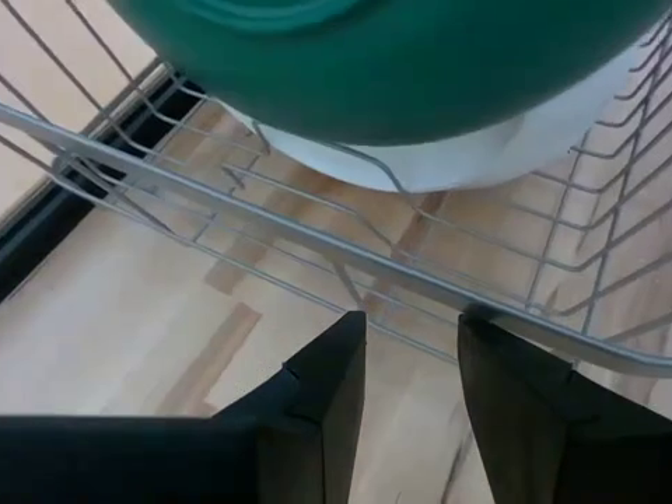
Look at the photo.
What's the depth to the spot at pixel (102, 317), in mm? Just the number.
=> 266
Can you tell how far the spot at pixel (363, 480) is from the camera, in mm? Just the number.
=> 209
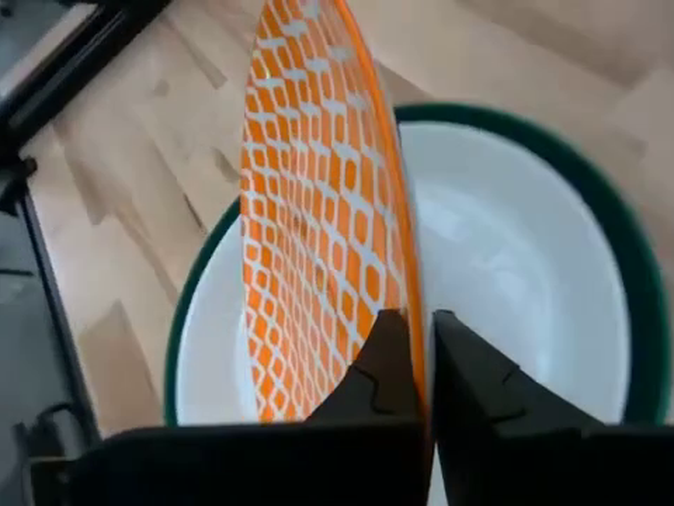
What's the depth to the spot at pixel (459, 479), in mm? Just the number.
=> 74
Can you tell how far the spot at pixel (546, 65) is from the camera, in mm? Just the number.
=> 271
